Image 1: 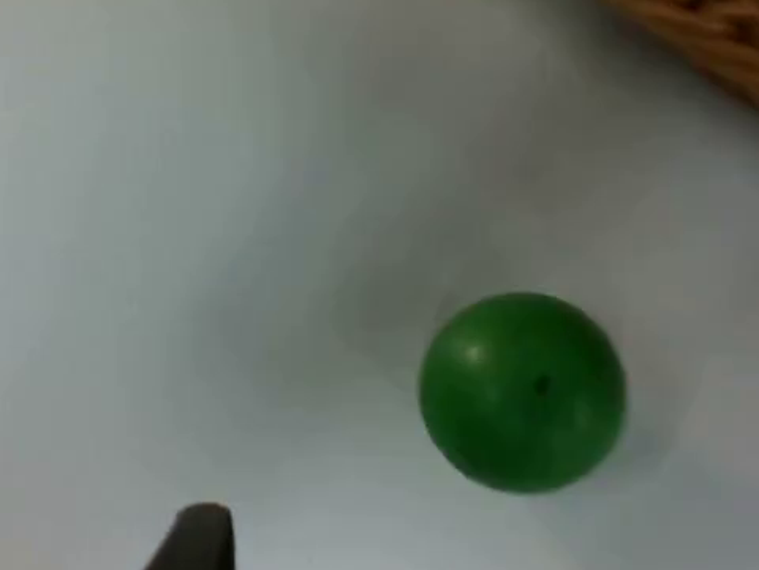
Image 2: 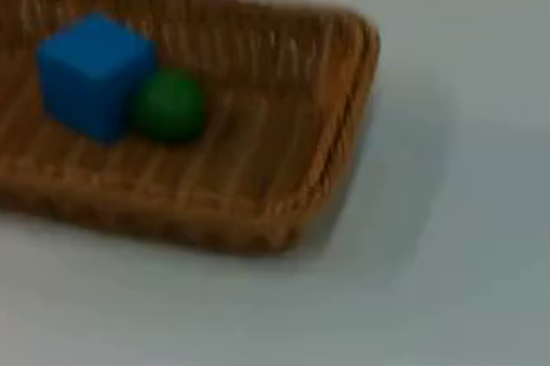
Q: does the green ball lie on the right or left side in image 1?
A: right
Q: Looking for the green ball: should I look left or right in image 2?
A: left
